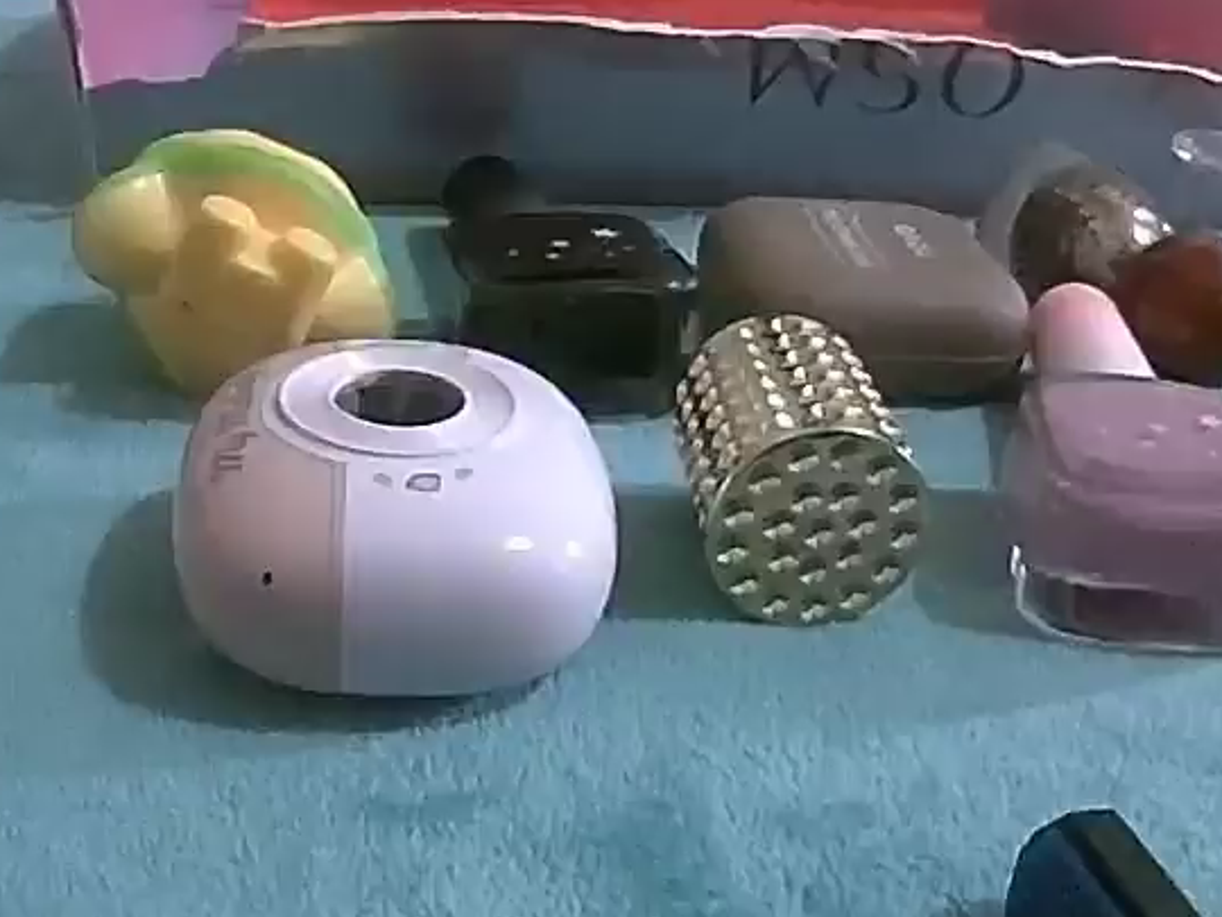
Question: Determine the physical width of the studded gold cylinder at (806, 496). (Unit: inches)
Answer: 0.9

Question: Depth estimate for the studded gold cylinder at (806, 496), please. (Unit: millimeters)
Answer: 146

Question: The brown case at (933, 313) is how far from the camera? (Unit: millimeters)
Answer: 195

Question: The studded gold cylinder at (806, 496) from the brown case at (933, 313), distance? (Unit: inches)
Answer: 2.5

